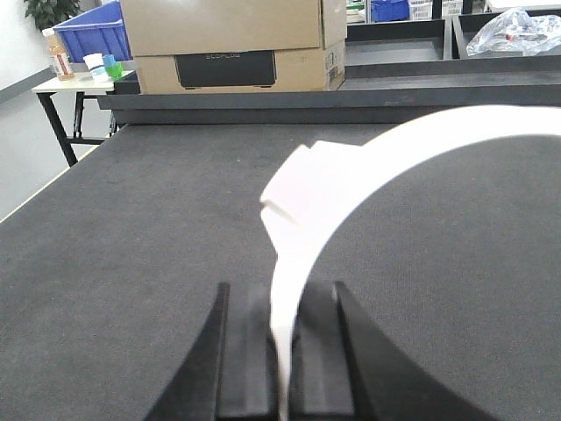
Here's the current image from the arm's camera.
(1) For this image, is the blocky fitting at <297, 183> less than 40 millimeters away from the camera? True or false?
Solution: false
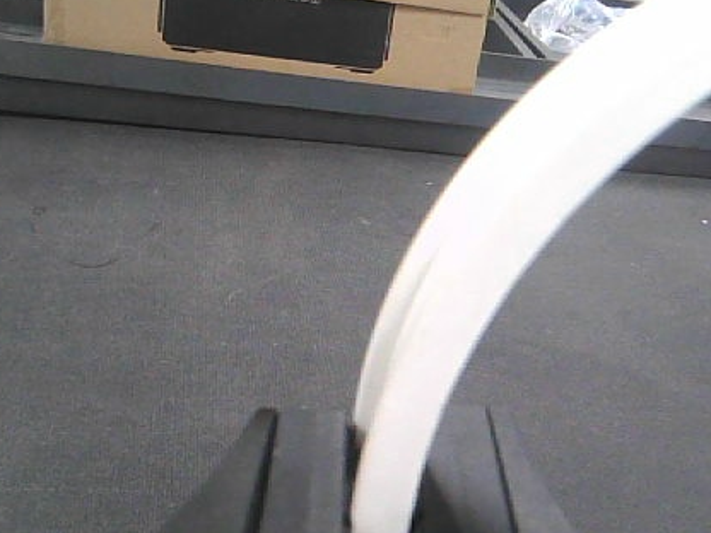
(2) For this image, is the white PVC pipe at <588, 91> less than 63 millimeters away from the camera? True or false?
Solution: false
